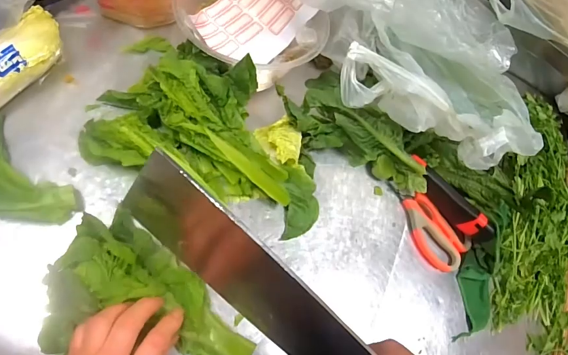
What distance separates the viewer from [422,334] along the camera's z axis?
438 millimetres

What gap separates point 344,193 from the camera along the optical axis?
0.470 metres

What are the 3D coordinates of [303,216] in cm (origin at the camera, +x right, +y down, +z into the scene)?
(2.1, 4.1, 43.4)

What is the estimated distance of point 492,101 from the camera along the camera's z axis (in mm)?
507

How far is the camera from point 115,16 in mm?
466

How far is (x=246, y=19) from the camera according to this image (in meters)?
0.461

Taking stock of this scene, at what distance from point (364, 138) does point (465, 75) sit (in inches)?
7.51

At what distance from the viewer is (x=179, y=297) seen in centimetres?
34.6

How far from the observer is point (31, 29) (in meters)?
0.376

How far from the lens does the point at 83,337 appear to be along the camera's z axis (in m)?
0.283

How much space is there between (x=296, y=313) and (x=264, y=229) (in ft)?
0.312

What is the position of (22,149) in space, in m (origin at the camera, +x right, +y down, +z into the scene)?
(-0.290, -0.044, 0.385)

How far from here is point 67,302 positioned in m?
0.299

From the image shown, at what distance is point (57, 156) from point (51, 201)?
67 millimetres

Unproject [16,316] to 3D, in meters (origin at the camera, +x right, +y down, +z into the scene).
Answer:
(-0.270, 0.135, 0.323)
